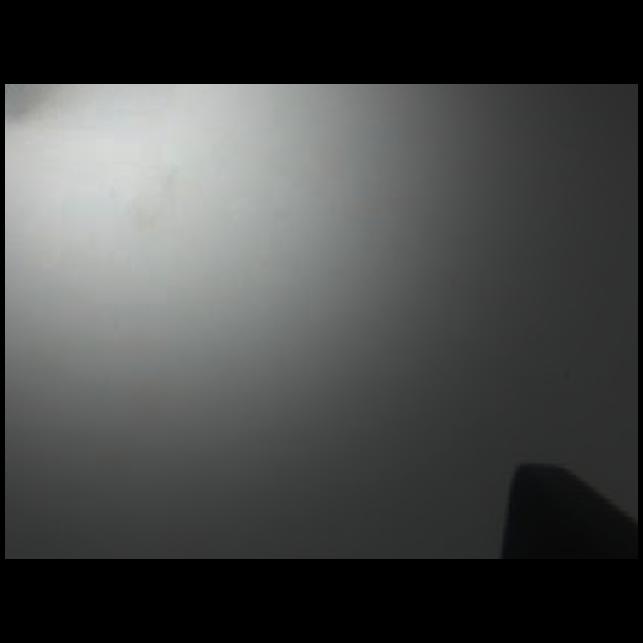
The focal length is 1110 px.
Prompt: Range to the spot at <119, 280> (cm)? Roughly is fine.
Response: about 47 cm

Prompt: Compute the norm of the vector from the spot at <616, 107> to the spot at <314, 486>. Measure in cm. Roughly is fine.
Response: about 30 cm

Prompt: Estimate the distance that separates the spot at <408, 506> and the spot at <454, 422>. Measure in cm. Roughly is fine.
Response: about 5 cm

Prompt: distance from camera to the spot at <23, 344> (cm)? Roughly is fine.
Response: about 44 cm

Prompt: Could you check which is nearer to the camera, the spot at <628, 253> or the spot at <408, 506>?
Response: the spot at <408, 506>

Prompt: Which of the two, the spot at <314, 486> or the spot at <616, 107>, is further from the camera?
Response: the spot at <616, 107>

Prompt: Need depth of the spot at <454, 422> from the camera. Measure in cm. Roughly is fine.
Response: about 45 cm

